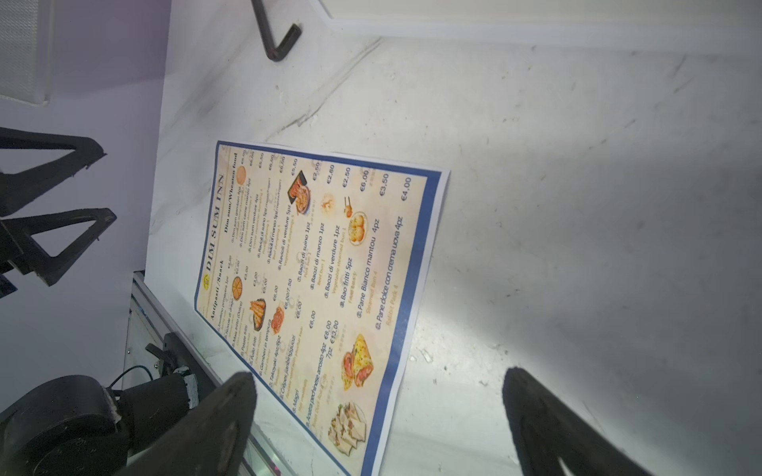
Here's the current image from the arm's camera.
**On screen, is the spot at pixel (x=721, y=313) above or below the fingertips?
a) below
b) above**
b

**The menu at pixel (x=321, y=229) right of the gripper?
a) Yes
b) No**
b

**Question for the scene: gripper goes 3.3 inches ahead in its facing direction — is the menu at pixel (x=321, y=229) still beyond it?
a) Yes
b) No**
a

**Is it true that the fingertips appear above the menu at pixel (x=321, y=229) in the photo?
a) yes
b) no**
b

